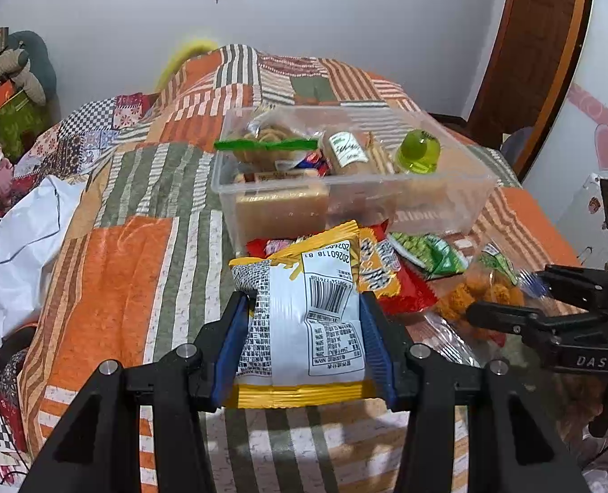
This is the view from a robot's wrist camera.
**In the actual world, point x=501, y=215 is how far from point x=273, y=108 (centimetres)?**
approx 30.9 cm

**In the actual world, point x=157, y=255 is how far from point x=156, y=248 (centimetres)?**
approx 0.9 cm

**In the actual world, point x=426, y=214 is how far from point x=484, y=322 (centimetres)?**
approx 12.2 cm

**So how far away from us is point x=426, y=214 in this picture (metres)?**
Point x=426, y=214 sits about 0.239 m away.

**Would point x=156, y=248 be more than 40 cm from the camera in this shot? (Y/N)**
N

